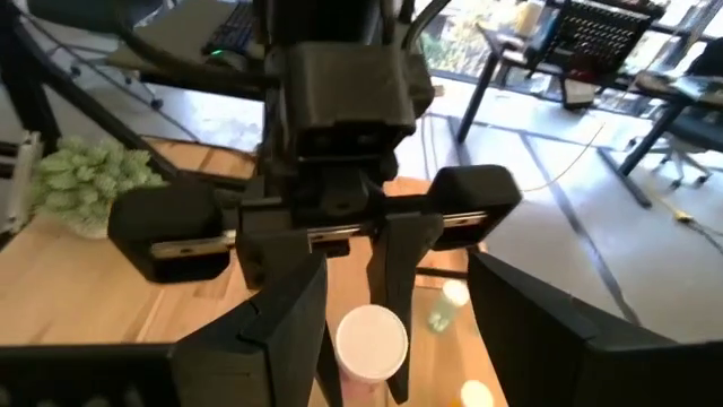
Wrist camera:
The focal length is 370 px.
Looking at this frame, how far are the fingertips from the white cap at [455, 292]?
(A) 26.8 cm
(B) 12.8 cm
(A) 26.8 cm
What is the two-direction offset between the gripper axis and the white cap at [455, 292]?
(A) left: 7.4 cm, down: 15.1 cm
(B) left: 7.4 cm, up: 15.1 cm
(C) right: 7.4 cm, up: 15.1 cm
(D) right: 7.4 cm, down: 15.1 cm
(D) right: 7.4 cm, down: 15.1 cm
